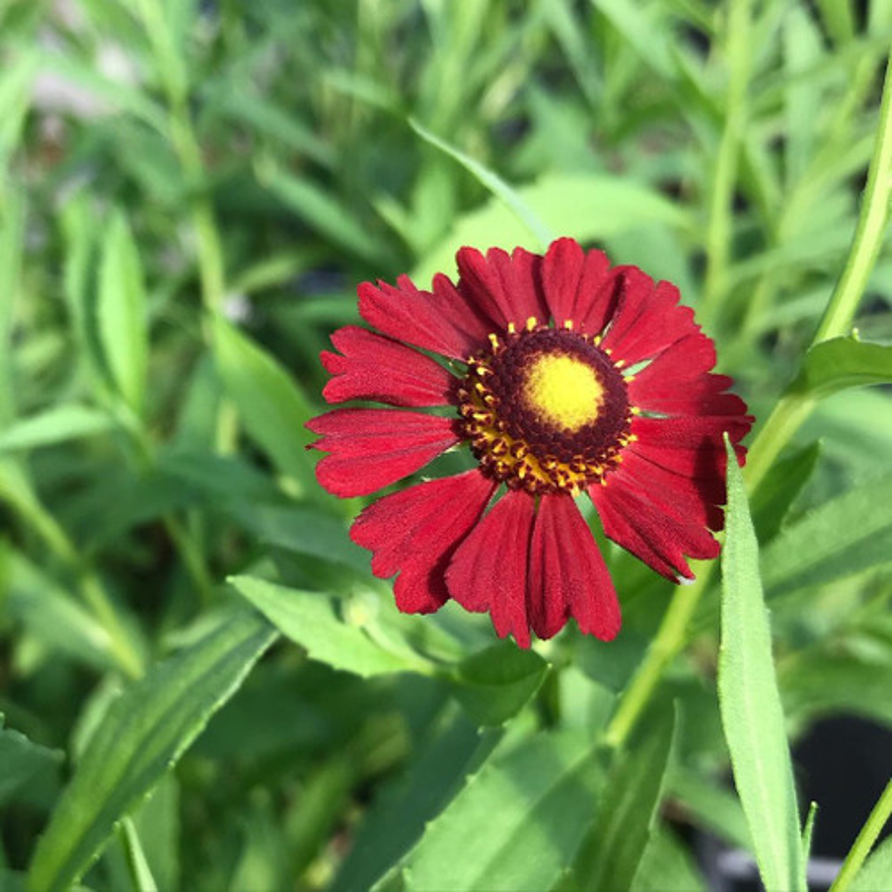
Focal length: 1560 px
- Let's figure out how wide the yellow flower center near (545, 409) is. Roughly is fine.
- 2 cm.
